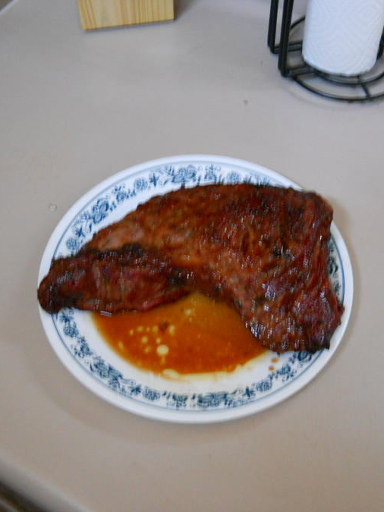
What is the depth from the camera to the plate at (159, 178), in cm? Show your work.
Opposite edges: (37, 284), (354, 284)
Actual span across the view ≈ 26.7 cm
Span in pixels = 354 - 37 = 317 px
Focal length ≈ 730 px
Depth = focal length · actual span / span in pixels = 730 · 26.7 / 317 = 61.5 cm
